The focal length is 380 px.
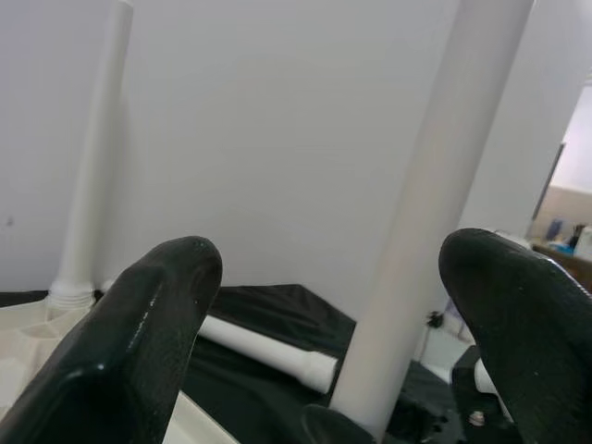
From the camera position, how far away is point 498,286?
0.079 m

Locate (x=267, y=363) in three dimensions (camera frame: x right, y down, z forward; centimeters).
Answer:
(-4.2, 18.4, 48.7)

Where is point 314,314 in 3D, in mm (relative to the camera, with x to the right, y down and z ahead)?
(31, 191, 777)

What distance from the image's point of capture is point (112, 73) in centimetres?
43.8

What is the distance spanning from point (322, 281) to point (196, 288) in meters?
0.781

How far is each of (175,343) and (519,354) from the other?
6.8 centimetres

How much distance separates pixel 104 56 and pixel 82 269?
0.874 ft

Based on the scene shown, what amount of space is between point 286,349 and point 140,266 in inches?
17.50

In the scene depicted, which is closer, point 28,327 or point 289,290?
point 28,327

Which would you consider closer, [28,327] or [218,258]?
[218,258]

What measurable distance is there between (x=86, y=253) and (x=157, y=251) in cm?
47.2

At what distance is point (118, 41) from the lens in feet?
1.421

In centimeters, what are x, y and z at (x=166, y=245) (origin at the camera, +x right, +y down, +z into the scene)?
(-3.0, 0.5, 8.5)

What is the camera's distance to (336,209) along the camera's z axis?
2.666 feet

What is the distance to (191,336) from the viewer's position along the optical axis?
0.083 m

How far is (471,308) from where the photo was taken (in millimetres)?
88

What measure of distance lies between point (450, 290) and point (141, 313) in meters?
0.074

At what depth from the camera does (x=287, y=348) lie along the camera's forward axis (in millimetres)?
489

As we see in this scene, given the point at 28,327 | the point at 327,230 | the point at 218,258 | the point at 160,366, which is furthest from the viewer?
the point at 327,230

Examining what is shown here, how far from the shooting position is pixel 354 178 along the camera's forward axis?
2.677 feet

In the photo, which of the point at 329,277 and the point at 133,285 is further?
the point at 329,277

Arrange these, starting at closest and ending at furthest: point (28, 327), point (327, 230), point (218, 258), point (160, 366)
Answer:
point (160, 366)
point (218, 258)
point (28, 327)
point (327, 230)

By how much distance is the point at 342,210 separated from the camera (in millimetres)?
822
